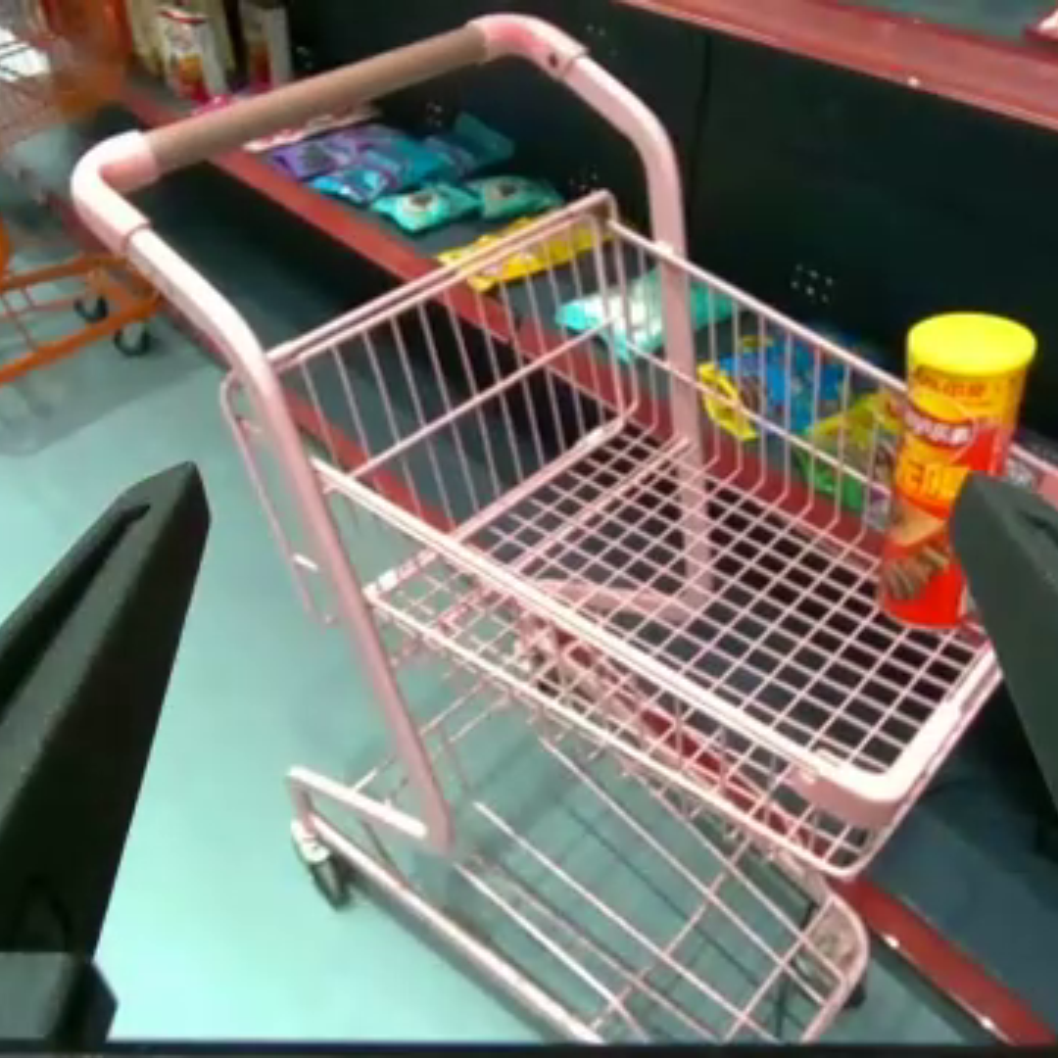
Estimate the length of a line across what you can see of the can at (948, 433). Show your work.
True size ≈ 20.8 cm
Edges: (902, 621), (978, 316)
Size in the image = sqrt((978 - 902)^2 + (621 - 316)^2) = 314 px
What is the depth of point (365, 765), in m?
1.28
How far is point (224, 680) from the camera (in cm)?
139.4
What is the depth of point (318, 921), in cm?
113.2
